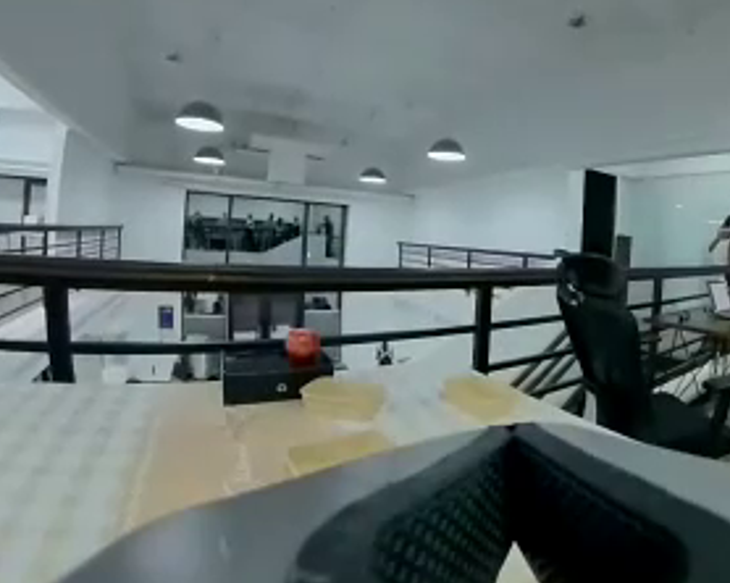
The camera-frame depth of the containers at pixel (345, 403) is 0.9 m.
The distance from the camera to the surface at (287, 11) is 3.7 m.
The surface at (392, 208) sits 6.7 m from the camera.
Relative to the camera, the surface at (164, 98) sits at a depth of 5.5 m.
